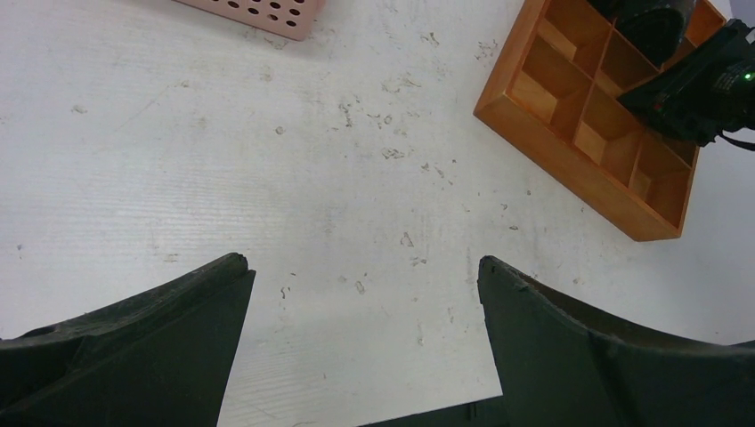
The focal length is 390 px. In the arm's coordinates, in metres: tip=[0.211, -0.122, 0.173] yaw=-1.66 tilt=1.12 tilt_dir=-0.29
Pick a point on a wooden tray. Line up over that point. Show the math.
Wooden tray: at (570, 64)
Going straight down, the gripper lands at: (287, 277)
Gap right in the image ≈ 0.274 m
Gap up in the image ≈ 0.228 m
Image right, in the arm's axes = (cos(yaw), sin(yaw)) = (cos(-1.66), sin(-1.66)) = (-0.089, -0.996)
Image up, in the arm's axes = (-sin(yaw), cos(yaw)) = (0.996, -0.089)
Move = gap right × image right + gap up × image up = 0.274 × (-0.089, -0.996) + 0.228 × (0.996, -0.089) = (0.203, -0.293) m
Target = tip + move = (0.211, -0.122) + (0.203, -0.293) = (0.414, -0.415) m
Distance to move = √(0.203² + (-0.293)²) = 0.356 m
Already lined up (within 0.02 m)? 0.356 ≥ 0.02, so no
